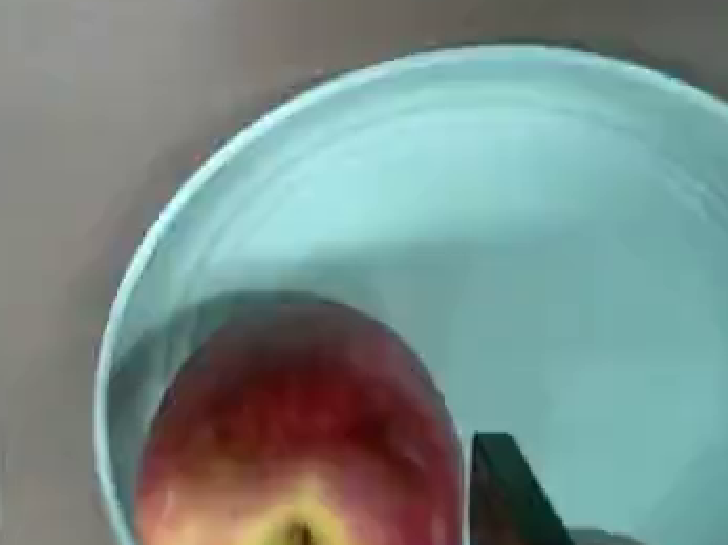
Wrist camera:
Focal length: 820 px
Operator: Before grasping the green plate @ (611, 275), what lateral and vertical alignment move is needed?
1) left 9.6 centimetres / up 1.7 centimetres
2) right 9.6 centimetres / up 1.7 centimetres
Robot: 2
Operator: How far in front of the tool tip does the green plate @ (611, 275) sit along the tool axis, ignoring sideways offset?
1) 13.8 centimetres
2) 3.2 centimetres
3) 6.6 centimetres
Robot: 3
